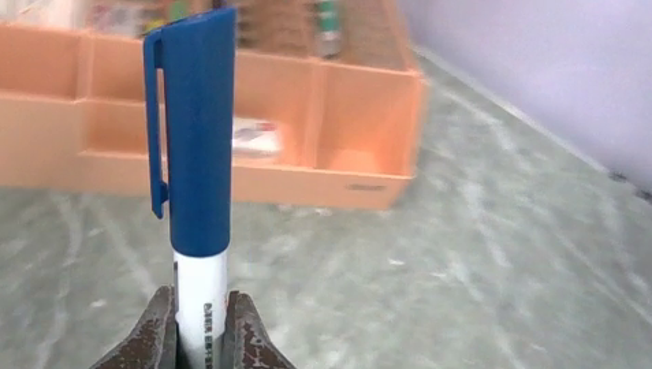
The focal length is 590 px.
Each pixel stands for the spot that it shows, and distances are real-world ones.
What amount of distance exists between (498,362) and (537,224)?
15.5 cm

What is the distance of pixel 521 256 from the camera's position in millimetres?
514

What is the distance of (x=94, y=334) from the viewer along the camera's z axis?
0.34 meters

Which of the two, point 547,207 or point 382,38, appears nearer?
point 382,38

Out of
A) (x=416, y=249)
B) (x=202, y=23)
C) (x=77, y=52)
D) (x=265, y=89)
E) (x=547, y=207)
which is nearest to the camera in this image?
(x=202, y=23)

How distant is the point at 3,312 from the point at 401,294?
0.28m

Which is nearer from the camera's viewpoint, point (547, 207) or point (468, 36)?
point (547, 207)

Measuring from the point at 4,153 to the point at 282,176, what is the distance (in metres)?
0.19

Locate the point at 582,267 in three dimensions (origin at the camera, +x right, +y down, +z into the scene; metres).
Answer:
(0.215, 0.072, 0.532)

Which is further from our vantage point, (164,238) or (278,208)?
(278,208)

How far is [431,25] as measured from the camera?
69.5 centimetres

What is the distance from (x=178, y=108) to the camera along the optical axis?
90 millimetres

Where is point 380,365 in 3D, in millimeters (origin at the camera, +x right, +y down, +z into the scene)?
(36, 123, 401)

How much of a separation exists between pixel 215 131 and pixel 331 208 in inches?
15.05

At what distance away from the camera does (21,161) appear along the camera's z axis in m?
0.36

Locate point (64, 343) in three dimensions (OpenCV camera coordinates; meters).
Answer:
(-0.157, 0.095, 0.330)

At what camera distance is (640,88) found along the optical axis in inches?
24.79

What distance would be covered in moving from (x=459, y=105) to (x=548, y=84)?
0.11 meters

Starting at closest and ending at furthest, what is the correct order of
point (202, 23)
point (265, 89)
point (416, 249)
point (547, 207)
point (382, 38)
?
1. point (202, 23)
2. point (265, 89)
3. point (416, 249)
4. point (382, 38)
5. point (547, 207)

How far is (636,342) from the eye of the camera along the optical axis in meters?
0.50

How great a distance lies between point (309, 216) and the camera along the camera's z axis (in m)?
0.46

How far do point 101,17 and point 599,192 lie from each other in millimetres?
486

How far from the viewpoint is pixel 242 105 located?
45.0 centimetres
